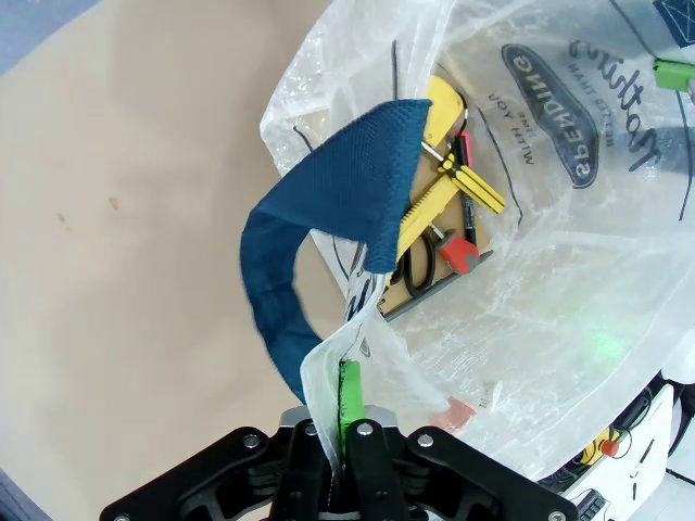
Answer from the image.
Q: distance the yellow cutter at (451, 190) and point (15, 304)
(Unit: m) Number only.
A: 0.458
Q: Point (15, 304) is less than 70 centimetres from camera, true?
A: Yes.
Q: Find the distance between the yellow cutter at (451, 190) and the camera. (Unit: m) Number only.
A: 0.363
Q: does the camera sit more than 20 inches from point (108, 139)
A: No.
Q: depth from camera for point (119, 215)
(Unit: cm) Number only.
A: 31.8
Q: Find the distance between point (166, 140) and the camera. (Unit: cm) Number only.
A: 31.7
